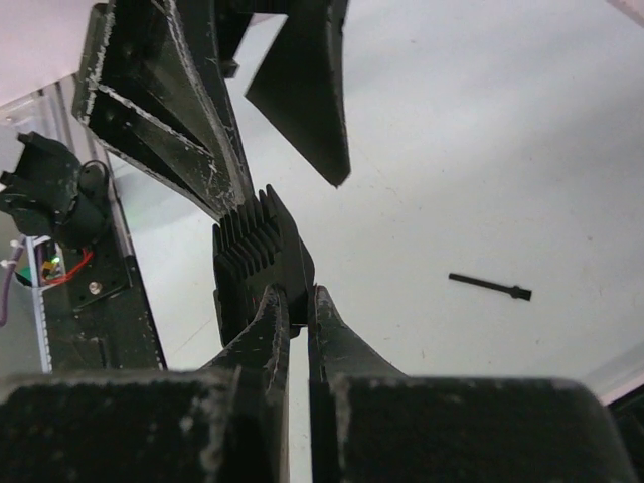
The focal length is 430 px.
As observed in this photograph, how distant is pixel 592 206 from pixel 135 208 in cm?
53.2

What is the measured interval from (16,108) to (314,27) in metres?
0.658

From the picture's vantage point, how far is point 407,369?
1.378 feet

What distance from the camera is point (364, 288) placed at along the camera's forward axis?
18.15 inches

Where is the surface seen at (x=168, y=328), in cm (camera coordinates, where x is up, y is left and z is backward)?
(-9.6, 16.9, -46.7)

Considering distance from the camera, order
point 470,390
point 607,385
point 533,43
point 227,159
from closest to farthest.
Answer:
1. point 470,390
2. point 227,159
3. point 607,385
4. point 533,43

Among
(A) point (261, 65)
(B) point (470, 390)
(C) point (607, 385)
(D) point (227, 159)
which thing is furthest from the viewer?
(C) point (607, 385)

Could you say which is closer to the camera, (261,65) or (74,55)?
(261,65)

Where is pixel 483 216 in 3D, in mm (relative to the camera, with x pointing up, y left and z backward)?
(27, -176, -480)

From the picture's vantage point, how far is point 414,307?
1.461 ft

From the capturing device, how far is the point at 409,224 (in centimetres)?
48.6

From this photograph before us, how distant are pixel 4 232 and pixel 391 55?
576 mm

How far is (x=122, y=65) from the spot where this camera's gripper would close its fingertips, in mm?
109

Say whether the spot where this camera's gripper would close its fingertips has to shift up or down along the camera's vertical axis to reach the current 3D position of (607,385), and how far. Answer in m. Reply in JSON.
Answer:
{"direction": "down", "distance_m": 0.111}

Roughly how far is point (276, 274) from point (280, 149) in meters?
0.431

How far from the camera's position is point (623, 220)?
459mm

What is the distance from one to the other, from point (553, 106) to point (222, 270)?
513 millimetres

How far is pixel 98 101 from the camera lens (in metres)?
0.163

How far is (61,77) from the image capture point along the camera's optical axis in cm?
67.2

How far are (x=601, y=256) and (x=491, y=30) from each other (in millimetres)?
344

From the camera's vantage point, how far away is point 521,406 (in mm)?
33

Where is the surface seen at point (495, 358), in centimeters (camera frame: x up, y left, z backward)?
(-11.1, -16.4, -41.5)

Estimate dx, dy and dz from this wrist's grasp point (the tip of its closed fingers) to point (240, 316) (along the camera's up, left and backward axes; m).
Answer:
(-0.011, 0.025, -0.018)

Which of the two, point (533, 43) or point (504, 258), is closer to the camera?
point (504, 258)

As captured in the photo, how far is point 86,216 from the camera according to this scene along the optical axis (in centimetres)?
48.4

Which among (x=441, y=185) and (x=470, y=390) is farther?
(x=441, y=185)

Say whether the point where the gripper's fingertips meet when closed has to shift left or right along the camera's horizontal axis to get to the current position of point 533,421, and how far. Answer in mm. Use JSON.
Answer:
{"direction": "right", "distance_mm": 23}
